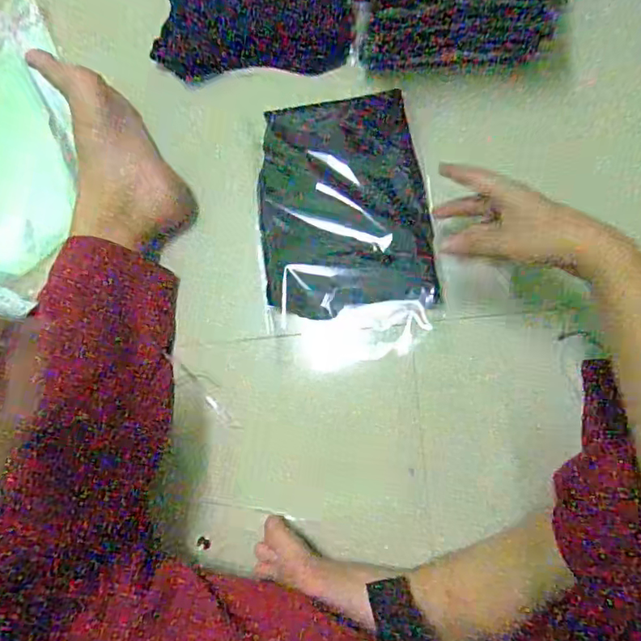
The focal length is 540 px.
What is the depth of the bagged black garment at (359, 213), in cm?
49.7
